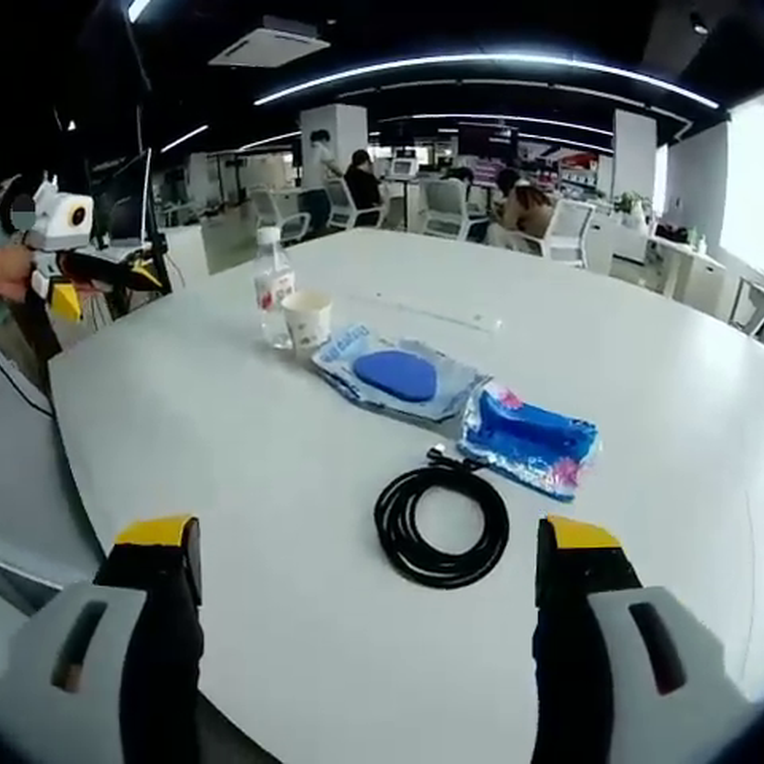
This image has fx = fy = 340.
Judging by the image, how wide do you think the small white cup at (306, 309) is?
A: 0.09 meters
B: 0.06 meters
B
